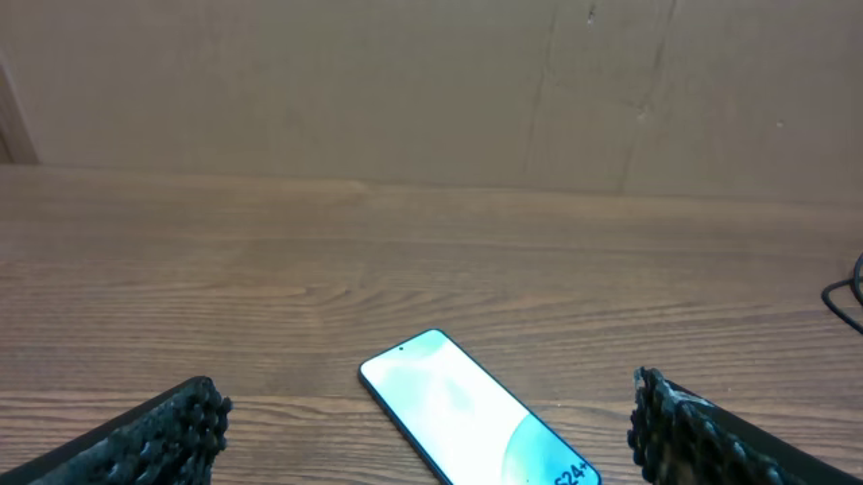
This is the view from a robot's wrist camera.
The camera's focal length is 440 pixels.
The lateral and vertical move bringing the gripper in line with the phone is 3.1 centimetres to the right and 15.2 centimetres down.
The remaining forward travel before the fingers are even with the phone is 11.4 centimetres.
